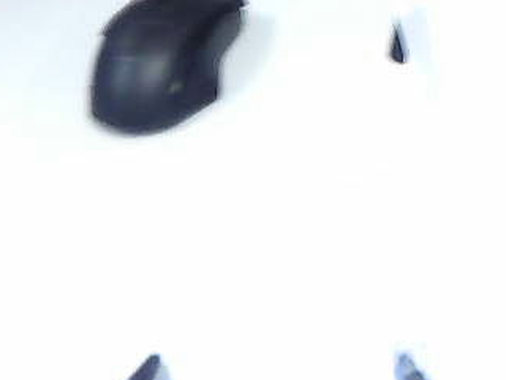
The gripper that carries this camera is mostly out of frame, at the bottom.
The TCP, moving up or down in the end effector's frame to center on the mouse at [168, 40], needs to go 8.7 centimeters down.
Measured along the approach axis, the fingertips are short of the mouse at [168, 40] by 25.4 centimeters.
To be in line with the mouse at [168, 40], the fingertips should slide 8.6 centimeters to the left.
